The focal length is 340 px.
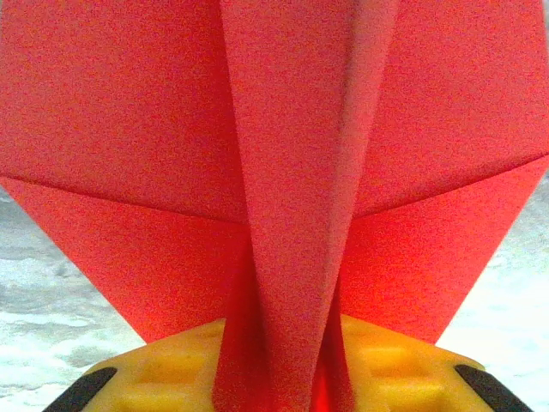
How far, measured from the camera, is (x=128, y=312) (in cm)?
8.8

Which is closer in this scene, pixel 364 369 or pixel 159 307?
pixel 364 369

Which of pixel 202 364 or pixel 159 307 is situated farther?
pixel 159 307

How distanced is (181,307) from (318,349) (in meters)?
0.039

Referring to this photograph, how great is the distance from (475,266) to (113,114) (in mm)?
97

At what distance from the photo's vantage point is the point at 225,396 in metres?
0.061

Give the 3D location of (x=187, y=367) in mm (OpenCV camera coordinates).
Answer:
(-19, 34, 71)

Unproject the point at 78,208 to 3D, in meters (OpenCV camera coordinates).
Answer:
(-0.048, 0.000, 0.080)

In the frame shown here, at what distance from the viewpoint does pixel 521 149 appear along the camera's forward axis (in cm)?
8.1

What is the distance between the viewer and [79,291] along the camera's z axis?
8.8 cm

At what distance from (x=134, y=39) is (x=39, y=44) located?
20 millimetres

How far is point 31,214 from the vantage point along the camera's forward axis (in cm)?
8.0

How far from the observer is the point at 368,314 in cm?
8.8

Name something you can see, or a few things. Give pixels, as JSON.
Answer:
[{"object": "paper plane", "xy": [283, 172]}]

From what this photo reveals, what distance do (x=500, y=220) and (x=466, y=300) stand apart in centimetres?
2.6

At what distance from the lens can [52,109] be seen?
7.5 centimetres

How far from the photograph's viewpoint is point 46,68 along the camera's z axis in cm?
7.3

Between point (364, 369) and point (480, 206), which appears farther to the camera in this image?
point (480, 206)
